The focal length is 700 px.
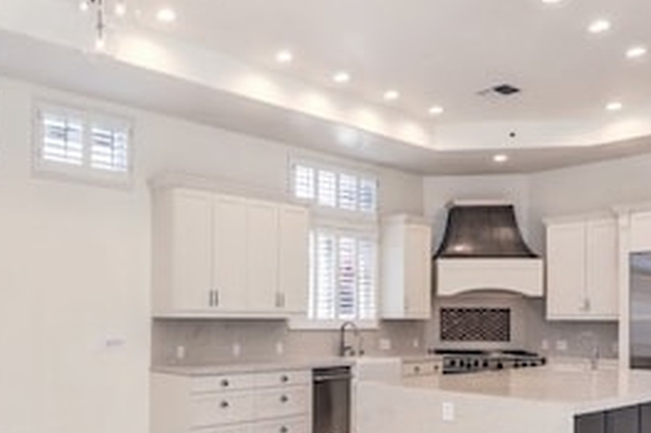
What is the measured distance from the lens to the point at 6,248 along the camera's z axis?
4.99 metres

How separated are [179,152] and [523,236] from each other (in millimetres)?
4550

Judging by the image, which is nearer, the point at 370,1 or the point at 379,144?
the point at 370,1

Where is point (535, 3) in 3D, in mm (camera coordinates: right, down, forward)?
(1311, -1342, 5128)

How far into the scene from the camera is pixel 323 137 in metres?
7.19

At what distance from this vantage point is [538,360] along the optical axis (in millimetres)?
8425

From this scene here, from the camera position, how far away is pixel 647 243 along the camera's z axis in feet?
24.7

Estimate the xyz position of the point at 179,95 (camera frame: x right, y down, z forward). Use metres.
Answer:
(-1.21, -0.96, 5.70)

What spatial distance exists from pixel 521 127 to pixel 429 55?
90.5 inches

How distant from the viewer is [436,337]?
8.88 metres

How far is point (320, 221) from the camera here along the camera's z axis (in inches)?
300

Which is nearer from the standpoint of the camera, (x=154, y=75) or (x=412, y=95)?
(x=154, y=75)

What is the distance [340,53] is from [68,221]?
2.53 m

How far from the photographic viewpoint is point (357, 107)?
274 inches

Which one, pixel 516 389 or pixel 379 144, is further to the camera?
pixel 379 144

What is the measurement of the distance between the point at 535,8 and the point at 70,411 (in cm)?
446

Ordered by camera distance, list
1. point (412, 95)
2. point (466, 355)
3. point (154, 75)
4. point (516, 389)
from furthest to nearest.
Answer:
1. point (466, 355)
2. point (412, 95)
3. point (154, 75)
4. point (516, 389)

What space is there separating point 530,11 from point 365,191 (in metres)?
3.39

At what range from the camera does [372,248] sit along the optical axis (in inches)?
323

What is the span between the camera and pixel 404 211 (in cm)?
878

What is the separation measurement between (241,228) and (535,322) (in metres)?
4.22

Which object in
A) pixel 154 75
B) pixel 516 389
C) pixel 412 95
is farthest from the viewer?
pixel 412 95

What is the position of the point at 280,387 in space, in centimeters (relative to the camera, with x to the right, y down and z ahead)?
(-42, 156, 619)
